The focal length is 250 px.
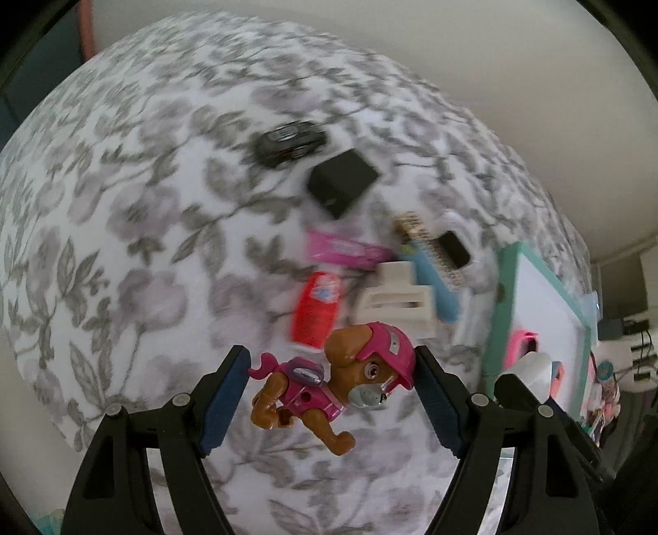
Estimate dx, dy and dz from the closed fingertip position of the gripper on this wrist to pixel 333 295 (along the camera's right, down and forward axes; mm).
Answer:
(4, -27, 36)

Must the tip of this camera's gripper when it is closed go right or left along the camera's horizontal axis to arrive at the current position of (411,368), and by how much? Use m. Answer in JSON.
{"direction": "right", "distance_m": 0.036}

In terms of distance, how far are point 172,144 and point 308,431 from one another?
274 mm

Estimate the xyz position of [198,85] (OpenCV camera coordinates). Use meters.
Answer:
(-0.158, -0.241, 0.207)

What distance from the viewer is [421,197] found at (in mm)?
234

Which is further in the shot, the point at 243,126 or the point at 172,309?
the point at 243,126

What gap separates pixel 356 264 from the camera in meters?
0.173

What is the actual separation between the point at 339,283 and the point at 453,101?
423mm

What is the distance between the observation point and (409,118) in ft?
0.832

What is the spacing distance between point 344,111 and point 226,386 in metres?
0.281

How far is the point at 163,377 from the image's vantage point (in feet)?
0.458

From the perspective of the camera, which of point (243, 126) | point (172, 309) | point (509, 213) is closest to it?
point (172, 309)

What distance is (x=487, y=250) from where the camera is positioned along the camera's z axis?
243mm

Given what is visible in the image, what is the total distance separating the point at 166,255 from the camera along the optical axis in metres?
0.160

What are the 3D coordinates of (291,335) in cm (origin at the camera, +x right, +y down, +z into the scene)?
(-2.3, 3.4, 15.8)

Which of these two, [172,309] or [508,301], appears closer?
[172,309]

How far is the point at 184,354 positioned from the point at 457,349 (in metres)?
0.223

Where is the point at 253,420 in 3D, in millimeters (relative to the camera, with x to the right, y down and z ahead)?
(-33, 61, 96)

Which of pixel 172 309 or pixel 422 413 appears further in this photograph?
pixel 422 413

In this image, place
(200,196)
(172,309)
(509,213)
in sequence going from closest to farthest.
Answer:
(172,309)
(200,196)
(509,213)

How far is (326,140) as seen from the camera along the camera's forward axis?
208 millimetres

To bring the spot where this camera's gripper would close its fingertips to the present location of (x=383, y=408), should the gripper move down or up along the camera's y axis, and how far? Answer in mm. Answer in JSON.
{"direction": "down", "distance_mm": 62}

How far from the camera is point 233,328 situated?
162mm

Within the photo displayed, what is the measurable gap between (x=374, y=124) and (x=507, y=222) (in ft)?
0.702

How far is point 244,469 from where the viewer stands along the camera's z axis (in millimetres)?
136

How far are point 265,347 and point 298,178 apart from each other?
0.140 meters

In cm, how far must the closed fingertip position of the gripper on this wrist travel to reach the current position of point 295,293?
6.0
